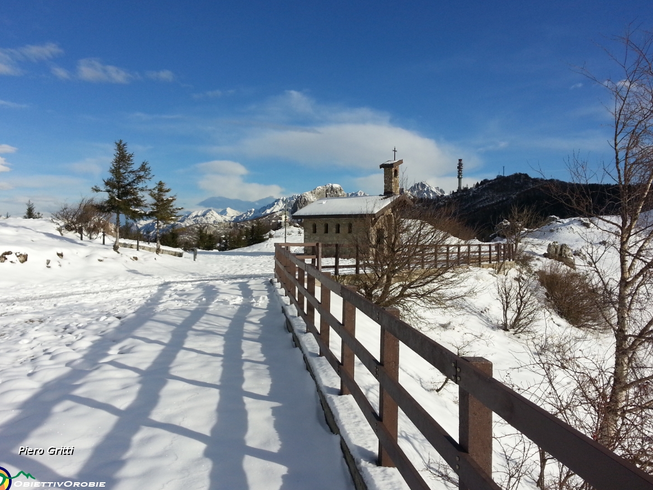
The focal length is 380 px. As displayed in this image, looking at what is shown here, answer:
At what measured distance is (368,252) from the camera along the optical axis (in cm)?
1008

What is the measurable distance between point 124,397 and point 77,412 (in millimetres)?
414

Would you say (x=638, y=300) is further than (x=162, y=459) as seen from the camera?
Yes

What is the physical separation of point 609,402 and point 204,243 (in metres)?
62.4

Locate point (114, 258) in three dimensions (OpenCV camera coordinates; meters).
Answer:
(-11.91, 0.79, 21.34)

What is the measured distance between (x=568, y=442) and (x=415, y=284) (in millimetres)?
8901

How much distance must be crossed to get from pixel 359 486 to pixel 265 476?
672 mm

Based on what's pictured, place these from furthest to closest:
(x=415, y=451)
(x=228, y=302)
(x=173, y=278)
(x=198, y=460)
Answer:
(x=173, y=278), (x=228, y=302), (x=415, y=451), (x=198, y=460)

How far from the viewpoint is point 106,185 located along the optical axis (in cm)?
2665

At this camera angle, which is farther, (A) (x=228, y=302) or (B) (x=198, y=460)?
(A) (x=228, y=302)

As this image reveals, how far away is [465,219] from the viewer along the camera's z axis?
45.3ft

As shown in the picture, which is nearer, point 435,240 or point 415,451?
point 415,451

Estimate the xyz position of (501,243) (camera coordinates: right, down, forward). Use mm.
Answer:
(11745, -66, 26098)

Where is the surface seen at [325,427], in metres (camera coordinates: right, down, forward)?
(-0.01, 1.60, 3.36)

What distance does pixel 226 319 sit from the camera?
710 centimetres

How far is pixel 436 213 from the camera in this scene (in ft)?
34.0

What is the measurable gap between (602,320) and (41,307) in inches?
592

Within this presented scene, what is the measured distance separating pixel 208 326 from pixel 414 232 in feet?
18.0

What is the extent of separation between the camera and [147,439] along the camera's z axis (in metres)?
3.09

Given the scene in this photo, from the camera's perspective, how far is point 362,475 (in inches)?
95.9

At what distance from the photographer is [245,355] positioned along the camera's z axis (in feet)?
16.6

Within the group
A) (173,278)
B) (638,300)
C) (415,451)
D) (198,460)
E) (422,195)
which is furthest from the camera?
(173,278)

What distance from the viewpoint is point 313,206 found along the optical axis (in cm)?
3348
